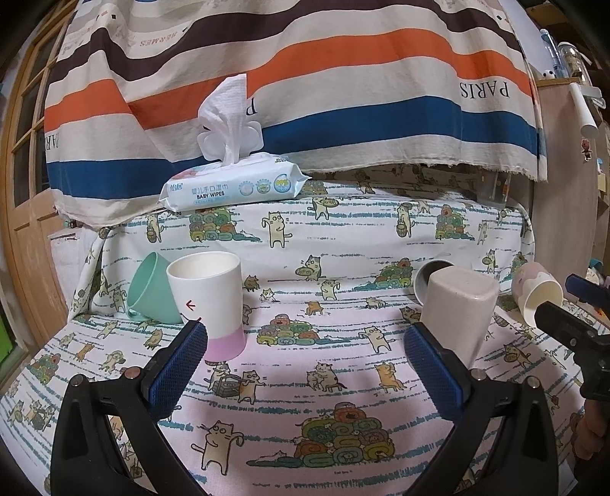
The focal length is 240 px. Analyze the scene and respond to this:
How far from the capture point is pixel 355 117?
33.3 centimetres

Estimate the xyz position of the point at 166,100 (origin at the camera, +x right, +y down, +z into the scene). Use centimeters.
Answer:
(-22.7, -25.5, 27.6)

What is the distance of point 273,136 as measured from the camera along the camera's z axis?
366mm

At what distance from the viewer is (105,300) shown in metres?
0.30

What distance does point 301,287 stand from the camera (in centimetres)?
36.8

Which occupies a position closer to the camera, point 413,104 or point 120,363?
point 120,363

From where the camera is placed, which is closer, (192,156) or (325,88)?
(325,88)

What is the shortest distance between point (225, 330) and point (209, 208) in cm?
18.5

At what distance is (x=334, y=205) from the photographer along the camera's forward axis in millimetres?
335

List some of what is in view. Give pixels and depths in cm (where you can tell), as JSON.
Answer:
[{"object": "striped cloth", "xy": [305, 76], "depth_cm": 30.5}, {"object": "wooden door", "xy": [27, 172]}, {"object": "mint green cup", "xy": [152, 285], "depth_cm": 25.2}]

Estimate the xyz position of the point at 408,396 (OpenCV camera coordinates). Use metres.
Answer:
(0.097, 0.132, 0.173)

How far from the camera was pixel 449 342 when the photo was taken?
0.17m

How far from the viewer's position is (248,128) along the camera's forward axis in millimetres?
316

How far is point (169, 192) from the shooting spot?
0.947 feet

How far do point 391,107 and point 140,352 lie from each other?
51.5 cm

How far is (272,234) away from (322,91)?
251 millimetres

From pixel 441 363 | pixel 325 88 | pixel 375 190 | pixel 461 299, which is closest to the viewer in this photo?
pixel 441 363

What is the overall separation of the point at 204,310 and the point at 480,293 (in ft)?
0.79
